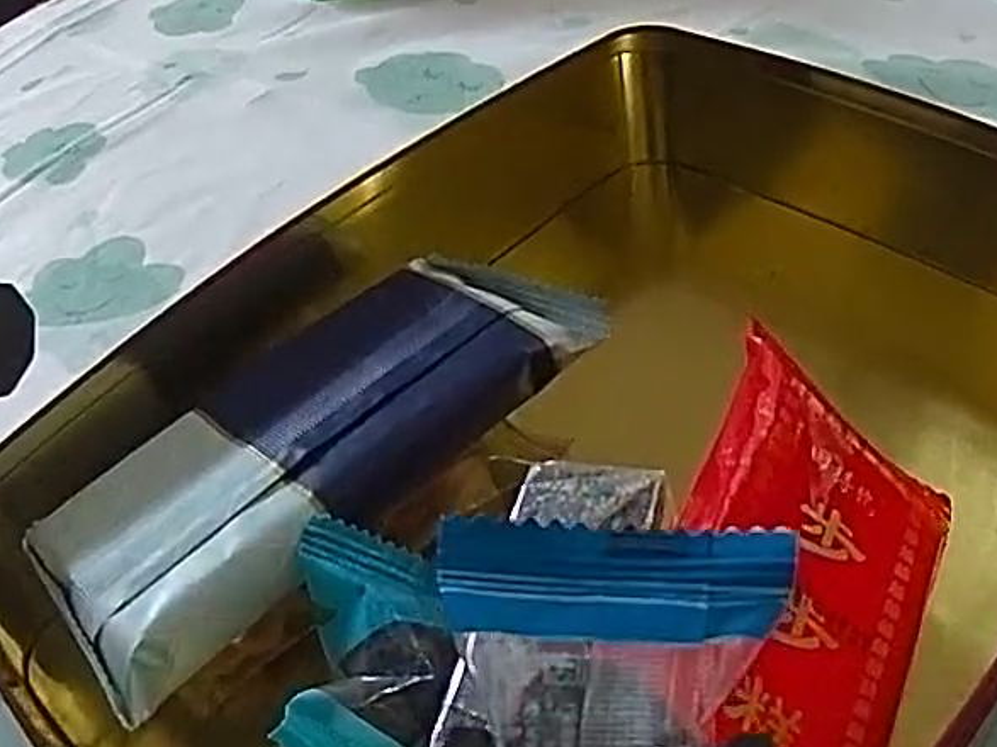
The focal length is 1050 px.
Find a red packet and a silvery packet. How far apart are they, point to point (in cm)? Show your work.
Red packet: pixel (829, 564), depth ≈ 18.1 cm
Silvery packet: pixel (591, 486), depth ≈ 18.4 cm
Difference in the image plane ≈ 4.4 cm
Depth difference = 18.4 - 18.1 = 0.3 cm
Straight-line distance = sqrt(difference in the image plane^2 + depth difference^2) = sqrt(4.4^2 + 0.3^2) = 4.4 cm
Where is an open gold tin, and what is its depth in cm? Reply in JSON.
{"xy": [794, 224], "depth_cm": 28.8}
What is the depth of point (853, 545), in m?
0.186
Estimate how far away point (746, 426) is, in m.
0.187
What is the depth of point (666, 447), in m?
0.242
